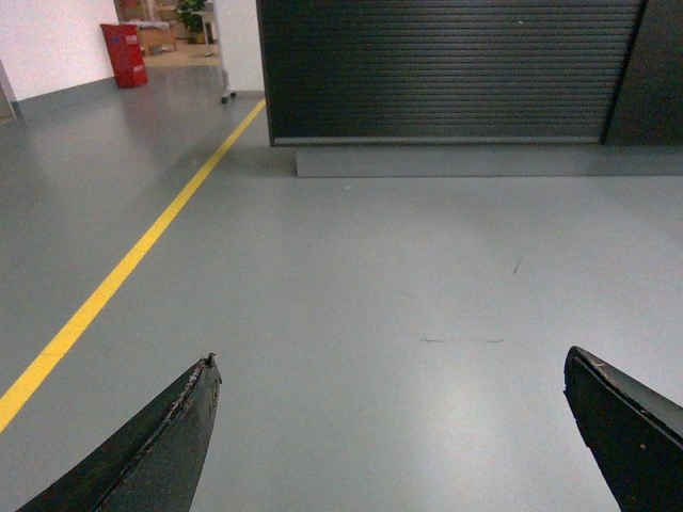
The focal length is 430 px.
- depth at the spot at pixel [476, 466]: 69 cm
- depth of the spot at pixel [459, 125]: 161 cm
- camera-to-spot at pixel [189, 180] distance: 176 cm
- camera depth of the spot at pixel [177, 208]: 153 cm
- range the spot at pixel [638, 496] to the spot at pixel [476, 466]: 69 cm
